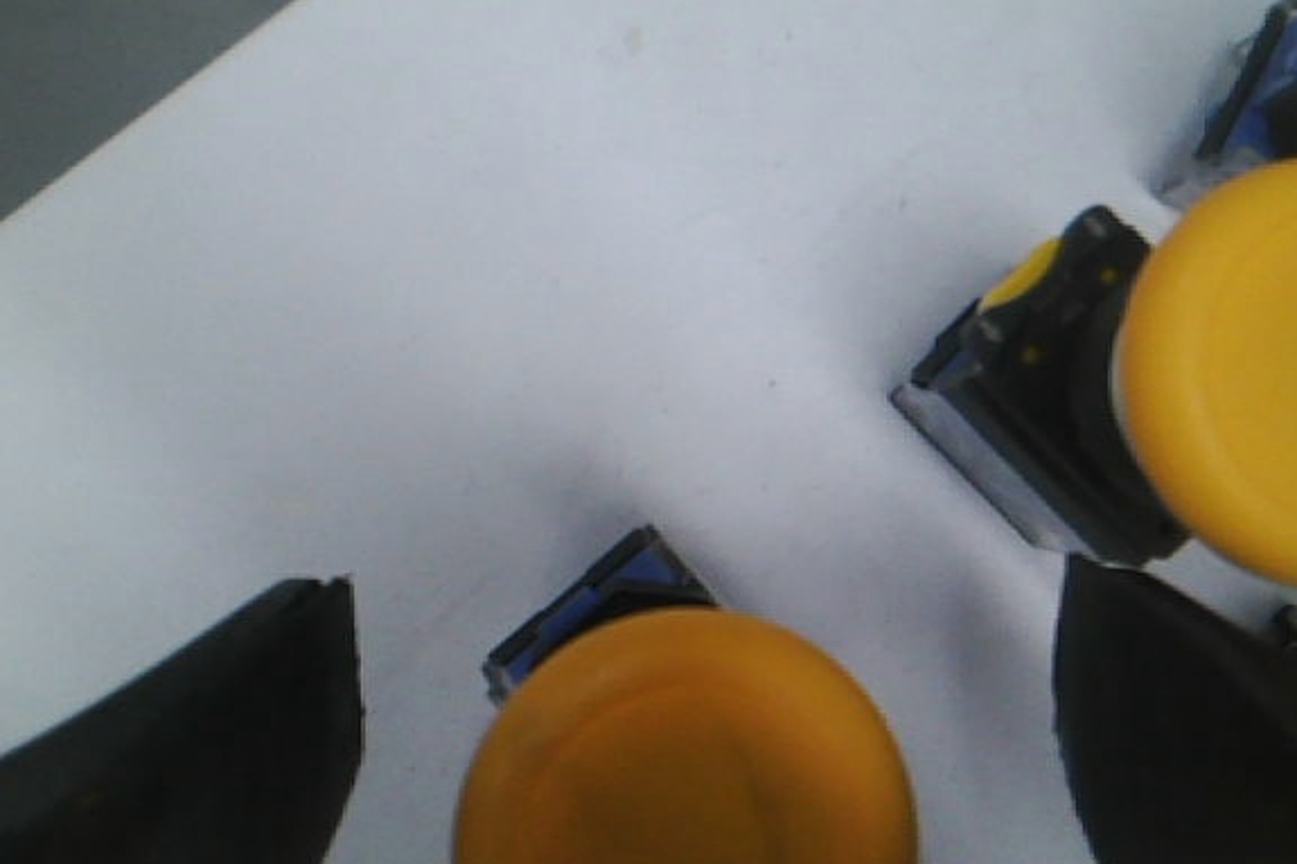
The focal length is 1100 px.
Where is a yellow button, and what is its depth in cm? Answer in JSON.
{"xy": [686, 808], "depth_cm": 8.9}
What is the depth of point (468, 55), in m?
0.167
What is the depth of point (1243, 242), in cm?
9.7
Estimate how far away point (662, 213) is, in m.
0.168
